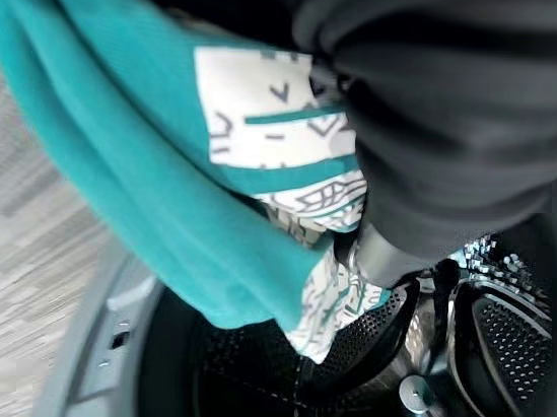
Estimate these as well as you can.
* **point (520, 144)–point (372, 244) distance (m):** 0.051
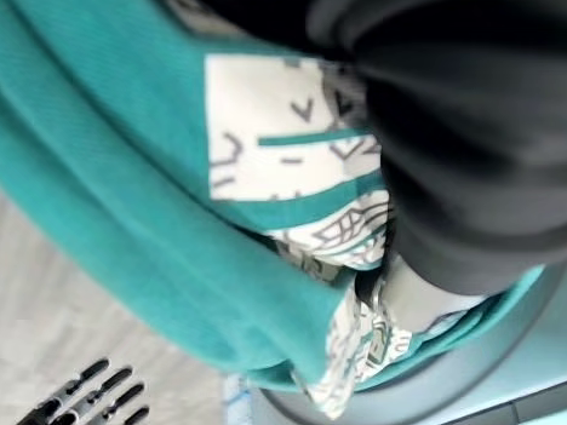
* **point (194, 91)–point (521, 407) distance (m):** 0.298
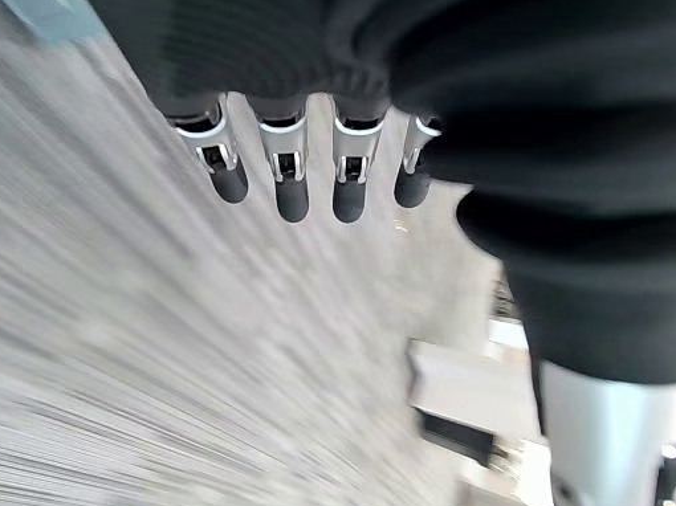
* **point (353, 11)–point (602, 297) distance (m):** 0.090
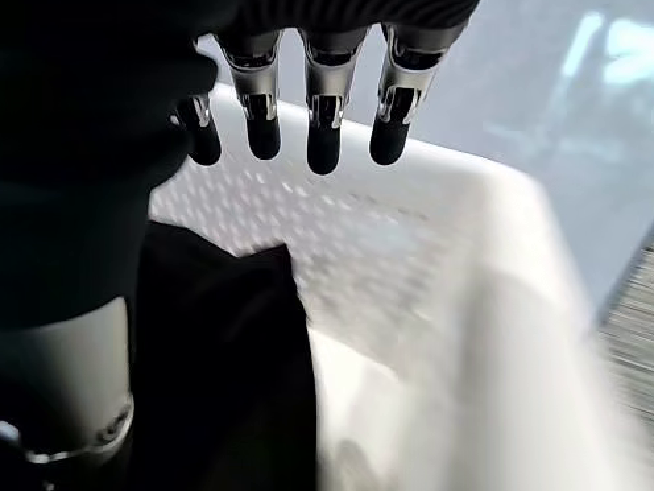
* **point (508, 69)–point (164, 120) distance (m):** 0.490
